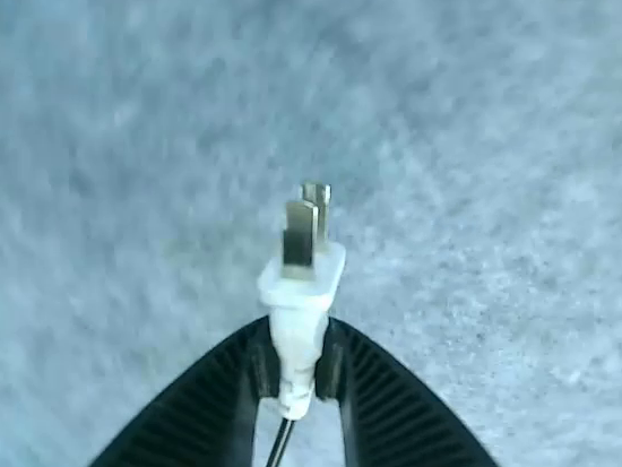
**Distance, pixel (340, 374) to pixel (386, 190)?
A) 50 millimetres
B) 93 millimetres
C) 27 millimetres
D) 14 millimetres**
A

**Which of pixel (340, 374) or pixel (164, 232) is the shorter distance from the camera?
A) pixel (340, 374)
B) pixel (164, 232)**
A

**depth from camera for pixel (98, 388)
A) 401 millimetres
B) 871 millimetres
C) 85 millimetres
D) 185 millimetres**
D

